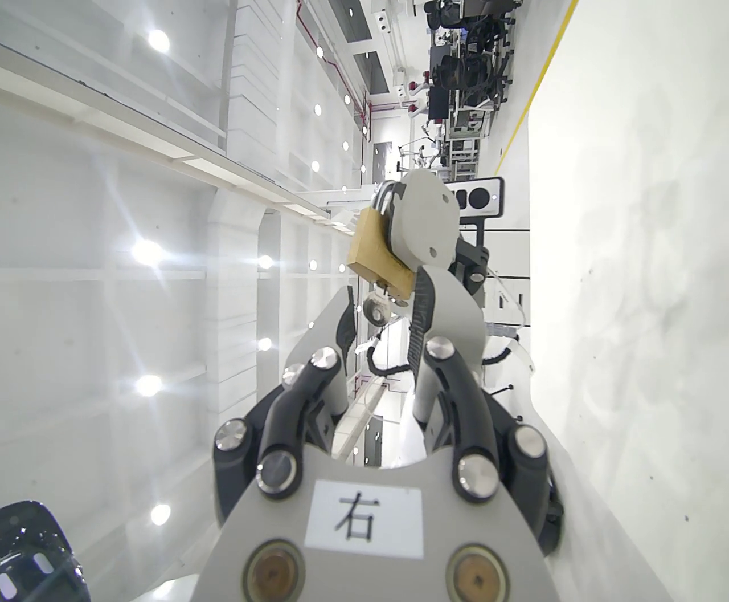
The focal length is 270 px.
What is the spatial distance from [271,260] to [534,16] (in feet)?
14.20

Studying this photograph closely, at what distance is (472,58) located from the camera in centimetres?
354.3

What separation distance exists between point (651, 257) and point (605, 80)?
0.666ft

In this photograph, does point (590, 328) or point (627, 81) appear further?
point (590, 328)

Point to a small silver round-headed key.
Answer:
(375, 311)

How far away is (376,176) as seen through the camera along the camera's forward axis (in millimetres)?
6404

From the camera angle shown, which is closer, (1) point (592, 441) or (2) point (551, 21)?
(1) point (592, 441)

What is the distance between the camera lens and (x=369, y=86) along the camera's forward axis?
6.16m

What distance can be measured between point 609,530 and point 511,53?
4.92m

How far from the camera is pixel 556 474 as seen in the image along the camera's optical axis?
1861 mm

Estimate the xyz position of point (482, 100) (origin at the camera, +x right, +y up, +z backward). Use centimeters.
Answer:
(164.3, 265.9, -387.6)

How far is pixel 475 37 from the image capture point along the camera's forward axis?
134.67 inches

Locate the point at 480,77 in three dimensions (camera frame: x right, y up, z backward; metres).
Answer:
(1.541, 2.857, -3.668)

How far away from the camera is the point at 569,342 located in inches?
15.05

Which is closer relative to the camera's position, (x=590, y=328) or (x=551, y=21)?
(x=590, y=328)

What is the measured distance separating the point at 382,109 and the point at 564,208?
22.731 ft

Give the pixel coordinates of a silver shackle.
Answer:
[379, 197]

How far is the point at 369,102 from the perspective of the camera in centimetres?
624.1

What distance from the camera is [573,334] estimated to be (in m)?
0.37
